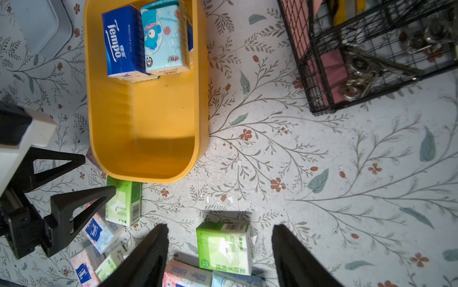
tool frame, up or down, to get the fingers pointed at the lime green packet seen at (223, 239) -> down
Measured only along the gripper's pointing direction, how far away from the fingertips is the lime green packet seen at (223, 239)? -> roughly 7.5 centimeters
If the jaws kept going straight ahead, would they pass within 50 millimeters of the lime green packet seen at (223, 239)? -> no
